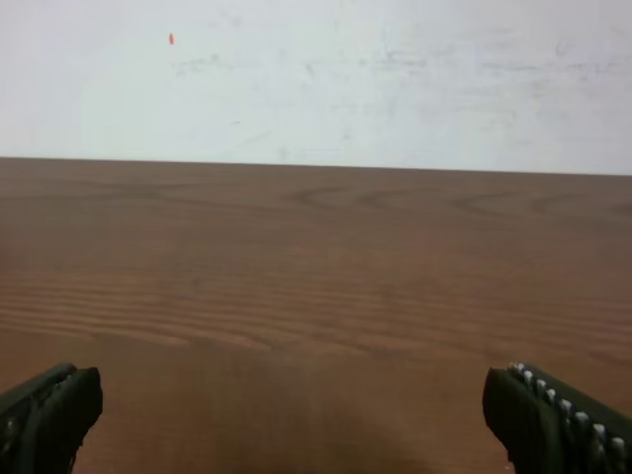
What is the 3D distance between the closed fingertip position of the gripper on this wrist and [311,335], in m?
0.244

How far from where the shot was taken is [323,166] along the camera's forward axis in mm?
614

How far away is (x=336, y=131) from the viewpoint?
58.8cm

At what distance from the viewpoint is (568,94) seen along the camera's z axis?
1.828 feet

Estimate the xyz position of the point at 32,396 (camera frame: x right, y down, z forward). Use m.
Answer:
(-0.050, 0.028, 0.072)

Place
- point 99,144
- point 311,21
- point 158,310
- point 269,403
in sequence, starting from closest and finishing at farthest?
point 269,403 → point 158,310 → point 311,21 → point 99,144

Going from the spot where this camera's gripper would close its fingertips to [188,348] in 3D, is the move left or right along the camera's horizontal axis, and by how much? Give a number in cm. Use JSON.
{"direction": "left", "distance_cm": 9.1}

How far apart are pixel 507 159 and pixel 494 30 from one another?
172 mm

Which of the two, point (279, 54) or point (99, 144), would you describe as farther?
point (99, 144)

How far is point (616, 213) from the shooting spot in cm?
51.9

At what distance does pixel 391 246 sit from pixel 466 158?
0.792 feet

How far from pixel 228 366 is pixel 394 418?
0.119 meters

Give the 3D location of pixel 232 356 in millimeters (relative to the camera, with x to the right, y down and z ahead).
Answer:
(-62, 88, 314)

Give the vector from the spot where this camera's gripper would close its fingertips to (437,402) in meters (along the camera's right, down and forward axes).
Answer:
(0.086, 0.076, 0.192)

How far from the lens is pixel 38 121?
58.8cm

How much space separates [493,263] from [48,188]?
1.764ft

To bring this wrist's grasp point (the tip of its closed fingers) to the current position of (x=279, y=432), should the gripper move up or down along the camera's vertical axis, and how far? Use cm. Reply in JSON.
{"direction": "down", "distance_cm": 8.7}

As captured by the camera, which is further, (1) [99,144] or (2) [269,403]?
(1) [99,144]

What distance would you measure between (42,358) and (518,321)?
37.0cm

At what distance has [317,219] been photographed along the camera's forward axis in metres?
0.486

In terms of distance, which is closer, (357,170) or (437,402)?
(437,402)

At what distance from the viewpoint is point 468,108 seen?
569mm

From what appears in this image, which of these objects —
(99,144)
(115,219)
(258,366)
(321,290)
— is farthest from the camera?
(99,144)

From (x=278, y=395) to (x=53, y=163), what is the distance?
1.706 feet

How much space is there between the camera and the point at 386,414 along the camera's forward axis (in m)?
0.278

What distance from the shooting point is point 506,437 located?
88mm

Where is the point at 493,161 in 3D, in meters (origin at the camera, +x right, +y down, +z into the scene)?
(0.246, -0.105, 0.606)
